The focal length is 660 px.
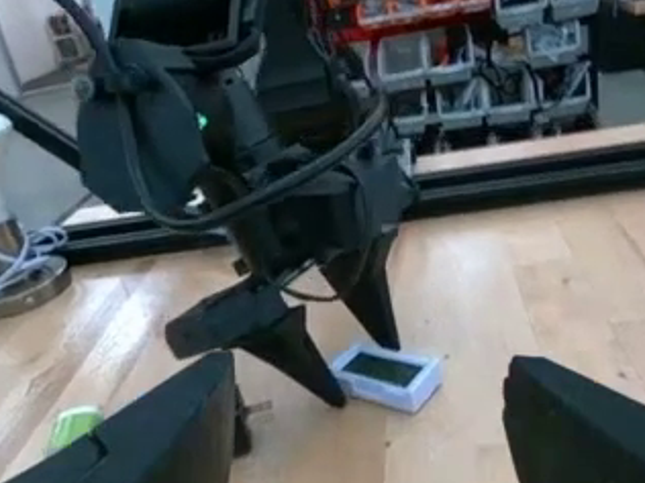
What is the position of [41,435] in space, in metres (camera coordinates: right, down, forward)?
(-0.183, 0.126, 0.419)

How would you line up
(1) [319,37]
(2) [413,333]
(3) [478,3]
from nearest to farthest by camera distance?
1. (2) [413,333]
2. (1) [319,37]
3. (3) [478,3]

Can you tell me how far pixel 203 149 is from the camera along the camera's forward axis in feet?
1.005

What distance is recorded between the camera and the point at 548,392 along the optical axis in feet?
0.290

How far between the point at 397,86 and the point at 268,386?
187.9 cm

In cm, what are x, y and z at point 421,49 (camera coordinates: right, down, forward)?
(31.6, -61.5, 215.3)

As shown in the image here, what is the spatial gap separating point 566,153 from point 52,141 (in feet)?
1.618

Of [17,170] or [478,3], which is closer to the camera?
[17,170]

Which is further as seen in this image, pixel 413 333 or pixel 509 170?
pixel 509 170

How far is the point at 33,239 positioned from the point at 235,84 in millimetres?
402

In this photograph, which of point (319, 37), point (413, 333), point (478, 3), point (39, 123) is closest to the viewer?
point (413, 333)

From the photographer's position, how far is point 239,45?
0.345m

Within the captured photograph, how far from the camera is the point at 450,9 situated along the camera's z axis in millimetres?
2064

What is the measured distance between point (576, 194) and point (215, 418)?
0.566 m

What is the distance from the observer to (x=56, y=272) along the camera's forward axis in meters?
0.627

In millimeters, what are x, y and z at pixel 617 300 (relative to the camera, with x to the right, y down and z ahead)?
(193, 39, 436)

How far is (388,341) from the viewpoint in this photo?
0.428 m

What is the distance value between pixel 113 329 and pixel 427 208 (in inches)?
11.80

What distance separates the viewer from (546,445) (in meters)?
0.089

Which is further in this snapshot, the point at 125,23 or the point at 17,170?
the point at 17,170

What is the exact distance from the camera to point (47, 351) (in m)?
0.522

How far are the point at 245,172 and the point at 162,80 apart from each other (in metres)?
0.069

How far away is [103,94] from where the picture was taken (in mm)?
314
